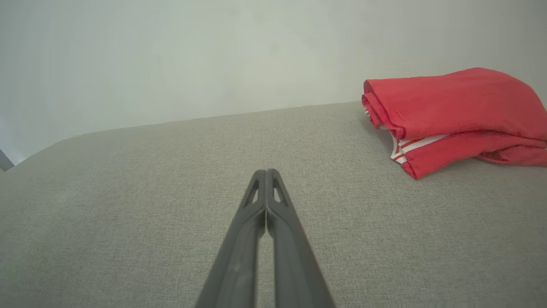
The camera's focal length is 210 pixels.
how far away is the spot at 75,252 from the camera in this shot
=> That's 0.212 m.
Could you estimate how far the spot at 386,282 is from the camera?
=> 0.150 m.
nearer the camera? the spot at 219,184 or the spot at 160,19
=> Going with the spot at 219,184.
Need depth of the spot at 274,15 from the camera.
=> Depth: 0.517 m.
